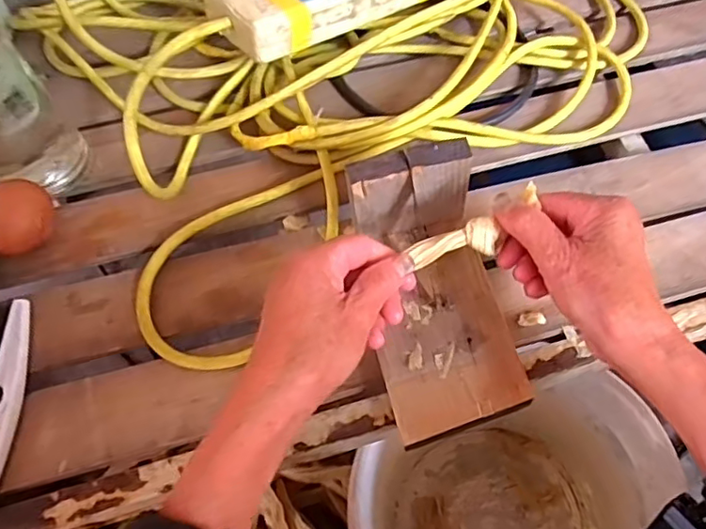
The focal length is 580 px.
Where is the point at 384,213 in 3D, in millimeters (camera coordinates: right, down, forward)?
(21, -33, 382)

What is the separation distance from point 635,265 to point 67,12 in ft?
1.51

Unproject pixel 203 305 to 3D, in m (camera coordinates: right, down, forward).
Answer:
(-0.103, 0.029, 0.422)

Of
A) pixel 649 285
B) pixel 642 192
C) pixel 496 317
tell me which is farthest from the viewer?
pixel 642 192

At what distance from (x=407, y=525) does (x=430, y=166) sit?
0.46 meters

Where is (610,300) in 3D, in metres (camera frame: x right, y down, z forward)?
(0.125, 0.017, 0.266)

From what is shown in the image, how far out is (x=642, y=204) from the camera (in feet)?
1.39

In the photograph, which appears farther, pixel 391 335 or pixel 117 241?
pixel 117 241

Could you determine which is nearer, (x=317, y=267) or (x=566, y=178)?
(x=317, y=267)

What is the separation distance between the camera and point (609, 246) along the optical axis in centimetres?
27.9

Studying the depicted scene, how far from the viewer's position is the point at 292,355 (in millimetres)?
264

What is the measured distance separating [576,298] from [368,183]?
143 mm

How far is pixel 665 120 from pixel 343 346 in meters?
0.37

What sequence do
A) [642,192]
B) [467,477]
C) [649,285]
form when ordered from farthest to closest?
[467,477] → [642,192] → [649,285]

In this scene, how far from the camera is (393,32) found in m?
0.48

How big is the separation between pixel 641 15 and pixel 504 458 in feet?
1.63

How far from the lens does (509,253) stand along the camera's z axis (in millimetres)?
330

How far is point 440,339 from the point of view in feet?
1.20

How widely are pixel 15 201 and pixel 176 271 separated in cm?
12.2

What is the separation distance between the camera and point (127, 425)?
0.38 meters

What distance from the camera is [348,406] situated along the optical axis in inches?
14.65

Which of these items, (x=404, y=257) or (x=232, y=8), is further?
(x=232, y=8)

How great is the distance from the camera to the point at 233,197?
0.47 metres
